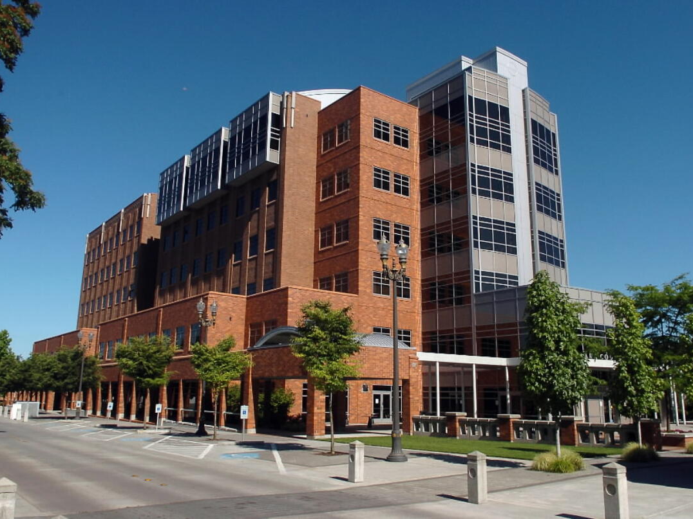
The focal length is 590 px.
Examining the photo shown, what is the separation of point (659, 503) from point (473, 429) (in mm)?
17787

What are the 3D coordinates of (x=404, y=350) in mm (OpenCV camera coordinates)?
(3343, 5244, 33871)

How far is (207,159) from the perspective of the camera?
5693 centimetres

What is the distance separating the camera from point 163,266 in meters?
64.3

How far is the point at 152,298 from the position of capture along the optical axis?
7007cm

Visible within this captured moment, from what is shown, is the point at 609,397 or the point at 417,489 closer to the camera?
the point at 417,489

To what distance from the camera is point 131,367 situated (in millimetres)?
37552

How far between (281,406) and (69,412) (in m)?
36.7

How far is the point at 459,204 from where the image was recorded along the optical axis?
44.2 m

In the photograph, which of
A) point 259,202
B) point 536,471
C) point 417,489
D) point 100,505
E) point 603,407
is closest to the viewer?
point 100,505

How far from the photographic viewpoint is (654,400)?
2212 centimetres

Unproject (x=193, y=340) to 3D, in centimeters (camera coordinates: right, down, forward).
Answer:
(-1134, 601, 4363)

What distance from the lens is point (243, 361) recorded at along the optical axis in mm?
31662

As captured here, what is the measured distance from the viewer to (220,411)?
37.6 metres

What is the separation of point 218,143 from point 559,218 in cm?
3137

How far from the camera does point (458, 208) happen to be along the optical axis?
44253mm

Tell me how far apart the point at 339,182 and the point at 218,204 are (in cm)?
1565

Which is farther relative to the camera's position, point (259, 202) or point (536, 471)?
point (259, 202)

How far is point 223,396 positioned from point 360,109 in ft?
74.2

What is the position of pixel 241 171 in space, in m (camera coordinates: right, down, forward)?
(-8.91, -7.47, 49.81)

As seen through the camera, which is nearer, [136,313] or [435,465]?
[435,465]

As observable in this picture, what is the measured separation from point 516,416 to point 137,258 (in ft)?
177

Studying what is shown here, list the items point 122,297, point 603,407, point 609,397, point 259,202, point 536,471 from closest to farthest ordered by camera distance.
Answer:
point 536,471 → point 609,397 → point 603,407 → point 259,202 → point 122,297
